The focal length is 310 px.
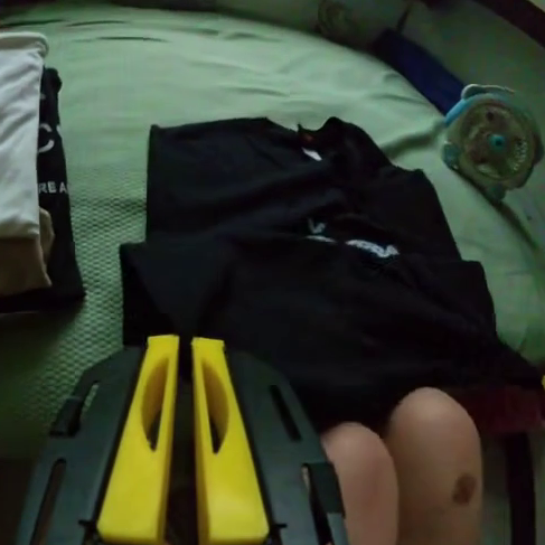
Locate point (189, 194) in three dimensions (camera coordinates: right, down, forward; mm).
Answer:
(-119, -122, 469)

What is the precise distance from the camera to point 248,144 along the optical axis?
1.969 ft

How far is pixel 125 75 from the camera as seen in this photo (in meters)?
0.637

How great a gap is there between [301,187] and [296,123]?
9.67 inches

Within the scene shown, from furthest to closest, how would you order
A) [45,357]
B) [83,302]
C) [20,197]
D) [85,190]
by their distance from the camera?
1. [85,190]
2. [83,302]
3. [45,357]
4. [20,197]

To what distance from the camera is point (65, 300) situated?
0.303 m

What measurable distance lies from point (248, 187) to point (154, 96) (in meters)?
0.318

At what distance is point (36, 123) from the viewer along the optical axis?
290mm

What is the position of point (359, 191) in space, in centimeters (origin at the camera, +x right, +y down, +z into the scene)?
(17.6, -16.3, 63.4)

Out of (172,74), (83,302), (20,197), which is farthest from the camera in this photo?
(172,74)

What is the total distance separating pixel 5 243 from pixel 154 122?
1.310 ft

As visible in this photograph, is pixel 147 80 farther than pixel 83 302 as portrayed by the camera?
Yes

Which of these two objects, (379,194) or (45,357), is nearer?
(45,357)

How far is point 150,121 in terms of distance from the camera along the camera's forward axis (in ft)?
1.775

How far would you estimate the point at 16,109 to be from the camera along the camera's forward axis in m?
0.267

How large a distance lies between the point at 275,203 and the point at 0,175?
39.7 cm

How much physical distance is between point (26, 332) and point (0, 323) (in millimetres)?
36

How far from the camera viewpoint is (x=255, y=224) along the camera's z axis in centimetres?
48.4

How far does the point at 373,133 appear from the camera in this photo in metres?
0.855

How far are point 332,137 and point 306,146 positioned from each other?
0.077m

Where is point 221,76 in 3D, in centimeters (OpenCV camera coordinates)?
(-10.0, -51.9, 76.3)

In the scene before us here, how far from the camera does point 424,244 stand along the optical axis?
0.624m

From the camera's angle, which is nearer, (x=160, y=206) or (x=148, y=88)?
(x=160, y=206)
